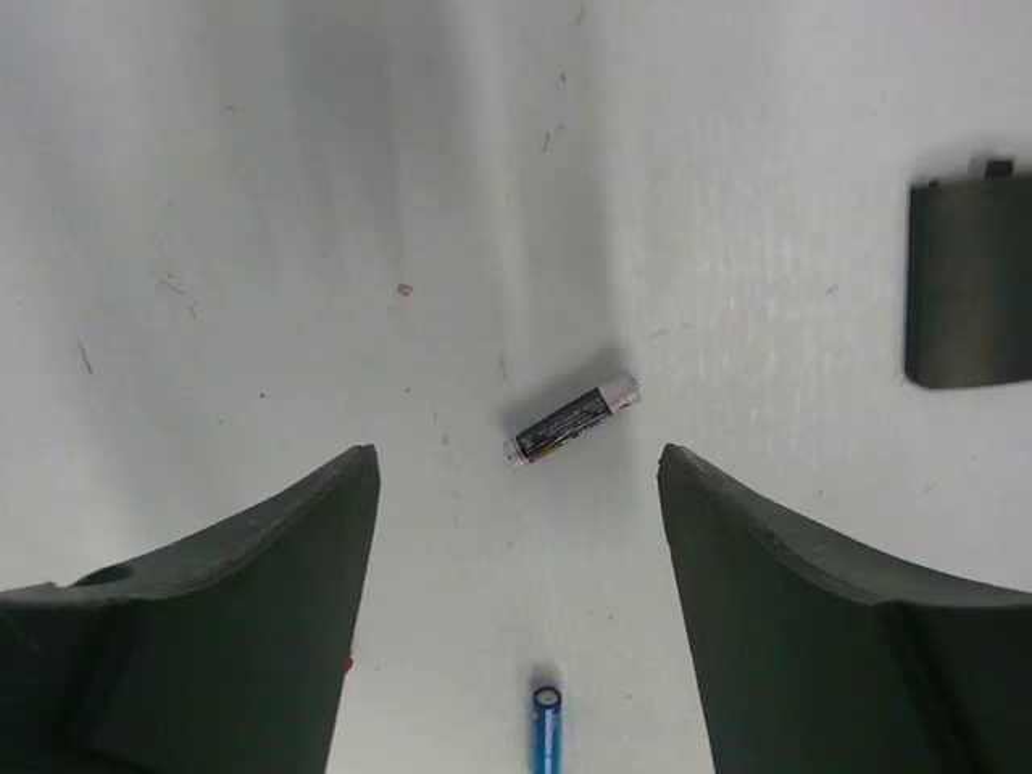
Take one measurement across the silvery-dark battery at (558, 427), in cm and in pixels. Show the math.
Real span ≈ 4.5 cm
Edges: (508, 457), (636, 382)
Span in the image = √((636 - 508)² + (457 - 382)²) = 148 px
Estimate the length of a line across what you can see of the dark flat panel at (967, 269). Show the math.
Real span ≈ 5.8 cm
Edges: (967, 170), (967, 387)
Span in the image = 387 - 170 = 217 px
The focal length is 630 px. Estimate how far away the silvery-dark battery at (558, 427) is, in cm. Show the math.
Depth = focal length × real span / span in the image = 630 × 4.5 / 148 = 19.2 cm
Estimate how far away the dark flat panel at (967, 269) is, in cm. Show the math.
Depth = focal length × real span / span in the image = 630 × 5.8 / 217 = 16.8 cm
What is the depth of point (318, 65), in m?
0.166
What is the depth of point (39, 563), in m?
0.216
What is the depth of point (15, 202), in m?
0.182
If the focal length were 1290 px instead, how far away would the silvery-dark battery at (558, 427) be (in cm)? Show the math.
Depth = focal length × real span / span in the image = 1290 × 4.5 / 148 = 39.2 cm
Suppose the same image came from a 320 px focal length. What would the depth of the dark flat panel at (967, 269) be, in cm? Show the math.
Depth = focal length × real span / span in the image = 320 × 5.8 / 217 = 8.6 cm
